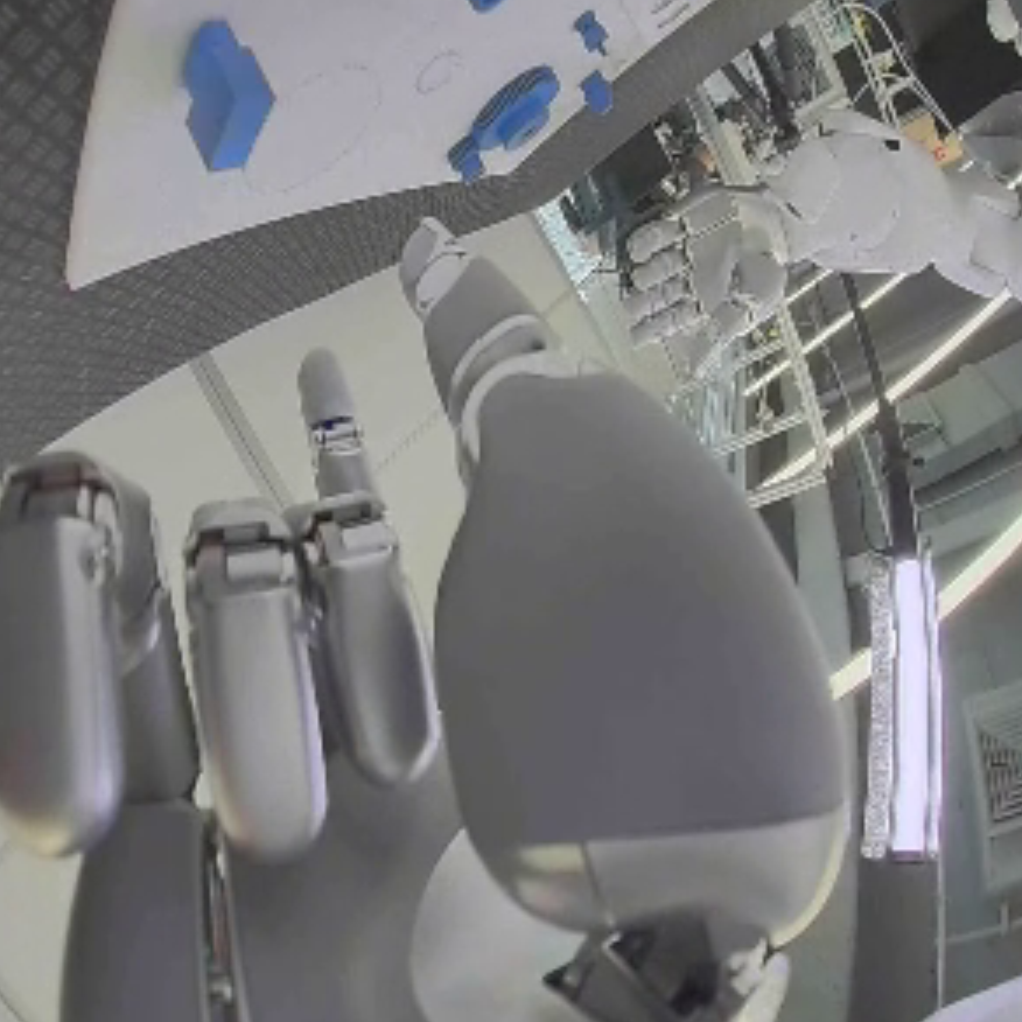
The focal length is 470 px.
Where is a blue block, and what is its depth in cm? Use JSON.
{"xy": [232, 99], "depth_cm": 9.0}
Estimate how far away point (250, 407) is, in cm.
103.6
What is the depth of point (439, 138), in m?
0.259
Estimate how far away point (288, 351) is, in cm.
110.1
